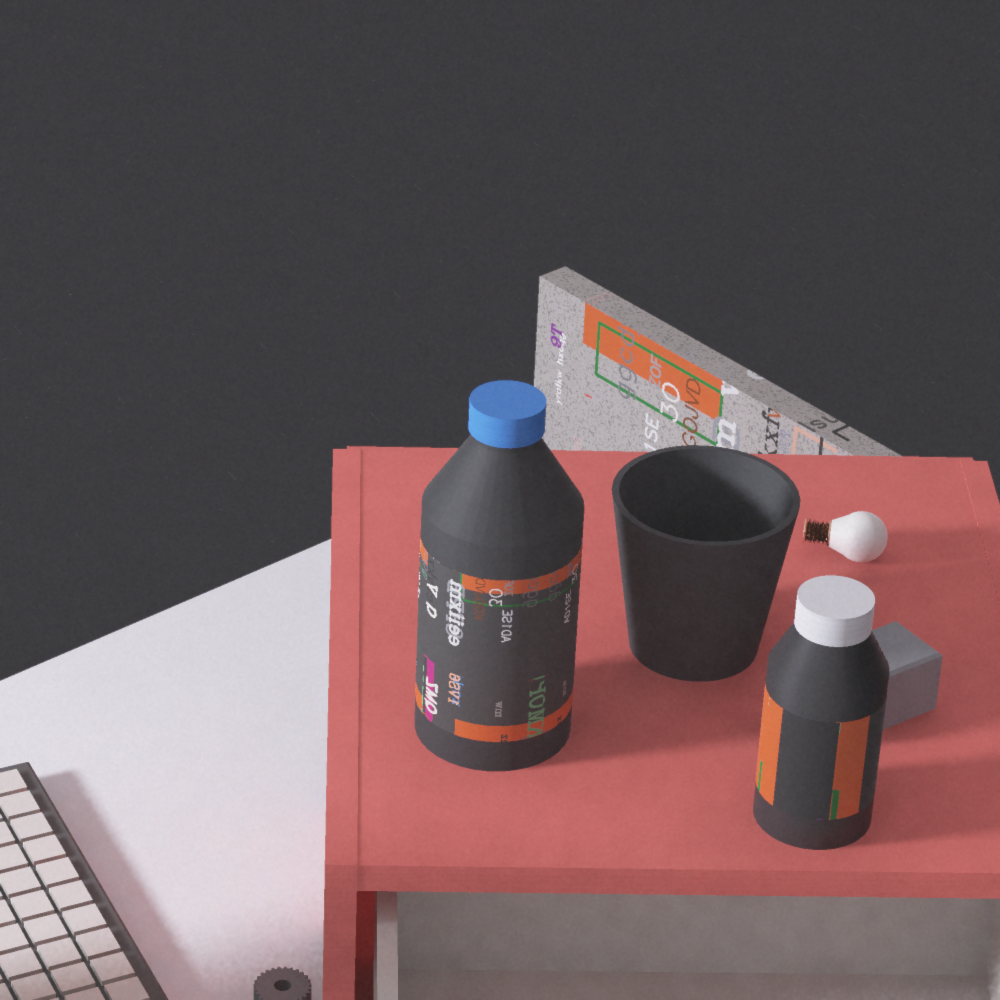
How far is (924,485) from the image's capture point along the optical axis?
1583 mm

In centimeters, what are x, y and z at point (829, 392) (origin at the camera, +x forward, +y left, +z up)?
(349.3, -33.8, 11.0)

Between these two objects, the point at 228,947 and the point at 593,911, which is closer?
the point at 593,911

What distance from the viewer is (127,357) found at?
3495 mm

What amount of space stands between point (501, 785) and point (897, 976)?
7.69 inches

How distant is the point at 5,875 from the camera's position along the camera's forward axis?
5.306 ft

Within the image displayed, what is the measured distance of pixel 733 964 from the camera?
1426 millimetres

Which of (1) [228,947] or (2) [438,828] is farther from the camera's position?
(1) [228,947]

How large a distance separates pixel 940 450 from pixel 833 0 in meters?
1.099

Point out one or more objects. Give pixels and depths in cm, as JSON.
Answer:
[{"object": "bulb", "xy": [850, 535], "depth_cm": 151.2}]

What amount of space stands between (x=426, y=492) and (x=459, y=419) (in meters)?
2.068

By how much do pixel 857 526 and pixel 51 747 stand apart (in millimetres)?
460

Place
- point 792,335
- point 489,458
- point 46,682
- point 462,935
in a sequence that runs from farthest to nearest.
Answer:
point 792,335 > point 46,682 > point 462,935 > point 489,458

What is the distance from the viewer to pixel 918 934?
55.93 inches

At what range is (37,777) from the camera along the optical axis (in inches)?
66.55

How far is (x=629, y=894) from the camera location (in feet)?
4.608

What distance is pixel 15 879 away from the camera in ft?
5.298

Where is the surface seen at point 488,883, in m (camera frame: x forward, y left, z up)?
(1.334, 0.005, -0.150)
